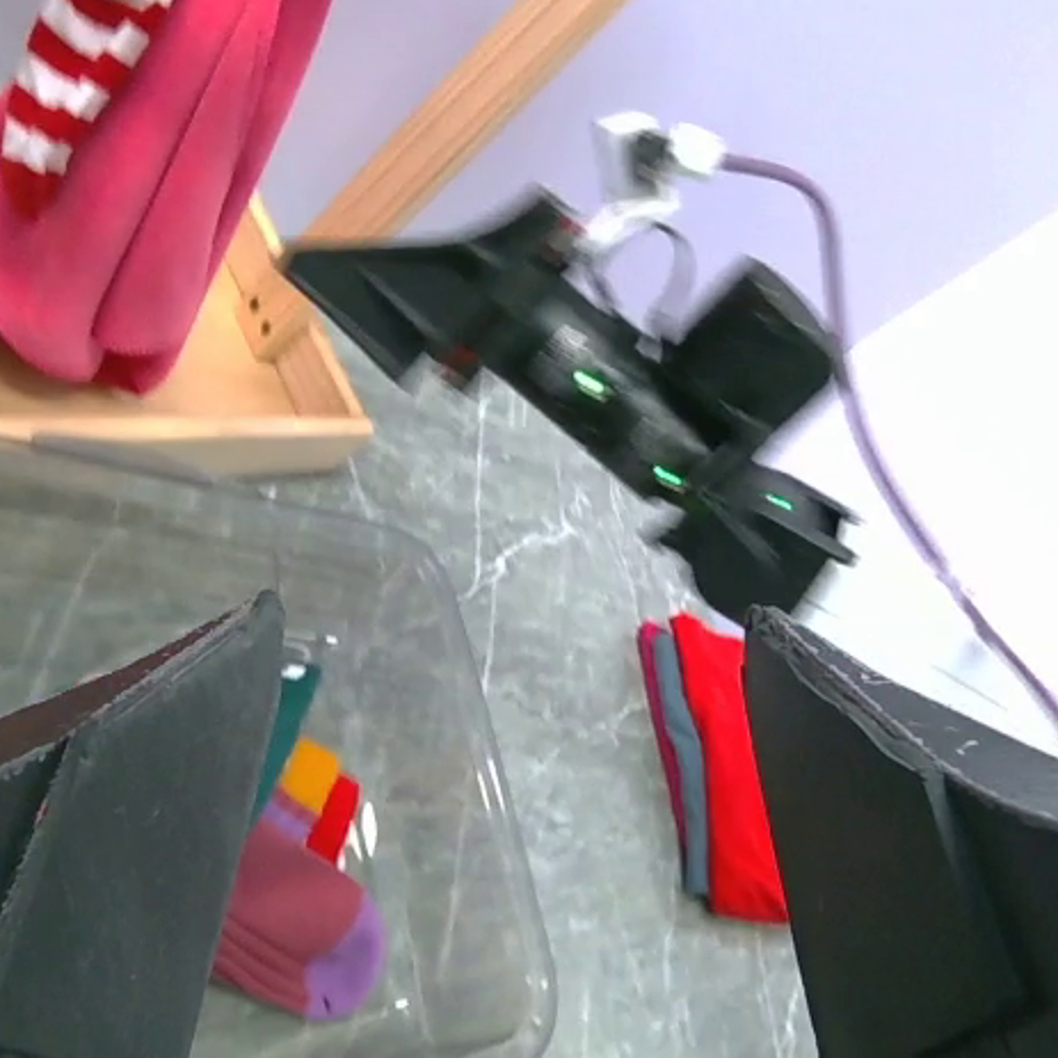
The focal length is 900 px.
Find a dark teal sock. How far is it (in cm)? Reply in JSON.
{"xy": [300, 686], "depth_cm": 47.7}
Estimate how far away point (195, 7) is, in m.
0.387
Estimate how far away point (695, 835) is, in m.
0.770
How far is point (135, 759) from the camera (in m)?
0.096
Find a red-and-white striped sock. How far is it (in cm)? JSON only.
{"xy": [97, 23], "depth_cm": 38.6}
